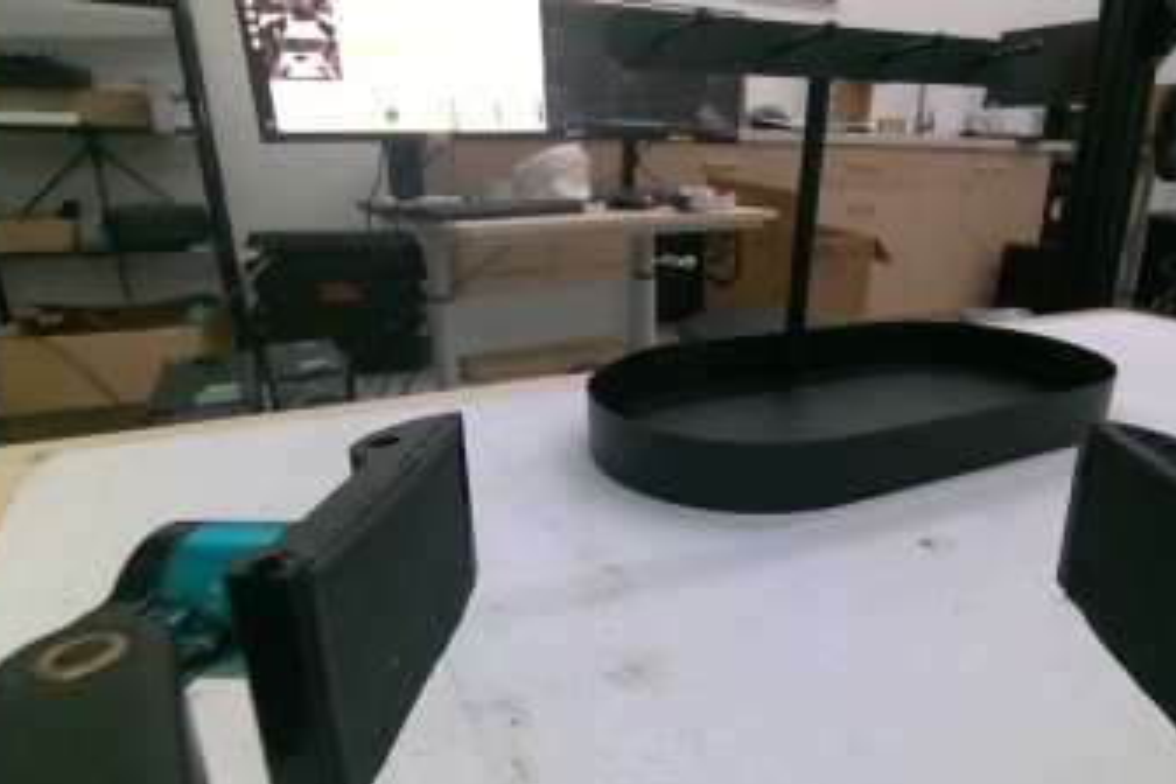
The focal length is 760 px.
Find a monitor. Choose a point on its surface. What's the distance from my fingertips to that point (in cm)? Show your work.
Where the fingertips would meet: pixel (758, 470), depth ≈ 11.4 cm
Monitor: pixel (369, 68), depth ≈ 138.4 cm
Forward = object depth - fingertip depth = 138.4 - 11.4 = 127.0 cm
Right of the fingertips ≈ -60.4 cm
Down from the fingertips ≈ -65.4 cm
Distance = √(forward² + right² + down²) = √(127.0² + (-60.4)² + (-65.4)²) = 155.1 cm
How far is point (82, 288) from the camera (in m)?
2.507
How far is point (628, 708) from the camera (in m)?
0.200
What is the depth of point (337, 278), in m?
2.223
